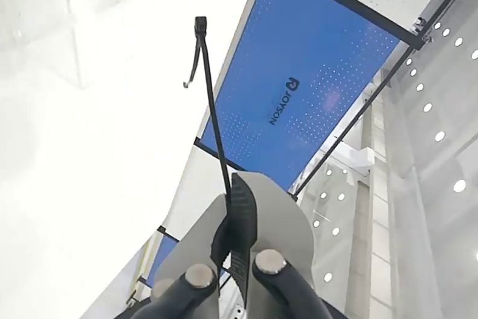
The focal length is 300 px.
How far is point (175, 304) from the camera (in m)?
0.074
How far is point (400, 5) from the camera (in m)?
1.371
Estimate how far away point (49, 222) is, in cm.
28.9
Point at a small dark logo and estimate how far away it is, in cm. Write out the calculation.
Pixel: (292, 85)
Endpoints: (269, 122), (296, 79)
Span in the image = sqrt((296 - 269)^2 + (122 - 79)^2) = 51 px
True span ≈ 32.8 cm
Distance = focal length * true span / span in the image = 300 * 32.8 / 51 = 192.9 cm
